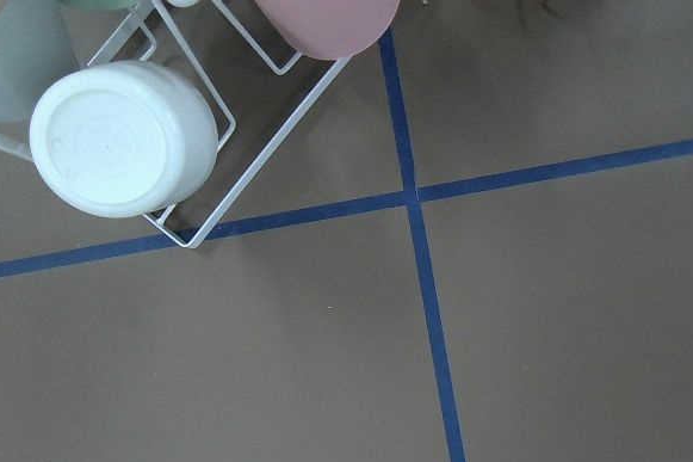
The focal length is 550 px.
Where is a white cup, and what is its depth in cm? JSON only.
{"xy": [122, 134], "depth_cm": 21.9}
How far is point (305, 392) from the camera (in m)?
0.376
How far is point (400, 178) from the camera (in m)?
0.373
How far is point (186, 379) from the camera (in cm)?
37.8
